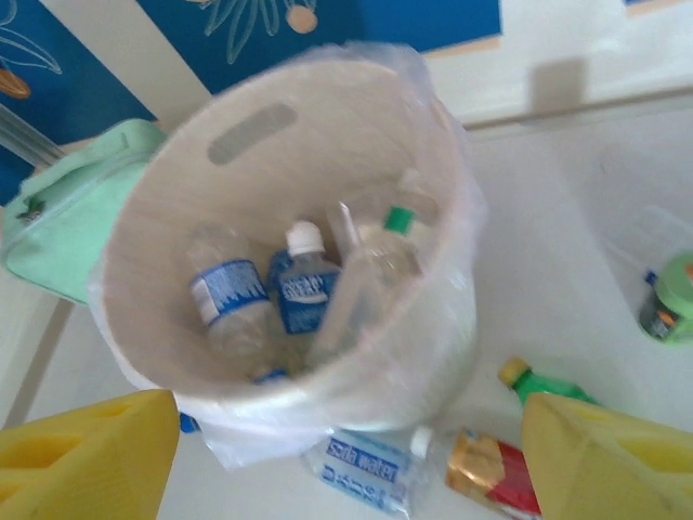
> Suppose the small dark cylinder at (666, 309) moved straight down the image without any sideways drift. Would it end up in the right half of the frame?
yes
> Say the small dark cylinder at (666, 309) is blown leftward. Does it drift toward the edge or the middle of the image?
the middle
